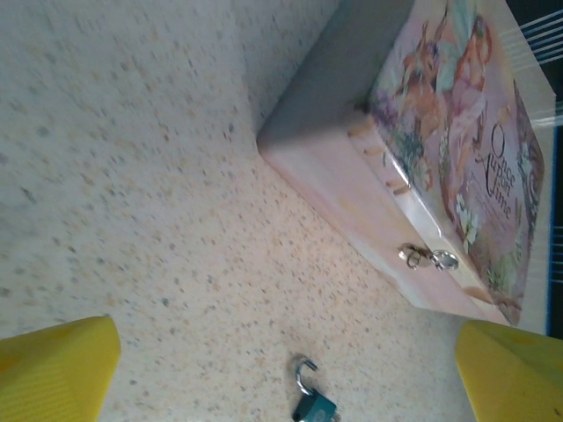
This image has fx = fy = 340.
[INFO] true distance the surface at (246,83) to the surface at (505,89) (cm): 21
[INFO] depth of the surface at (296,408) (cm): 23
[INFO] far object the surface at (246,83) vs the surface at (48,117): surface at (246,83)
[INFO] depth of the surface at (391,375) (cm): 30
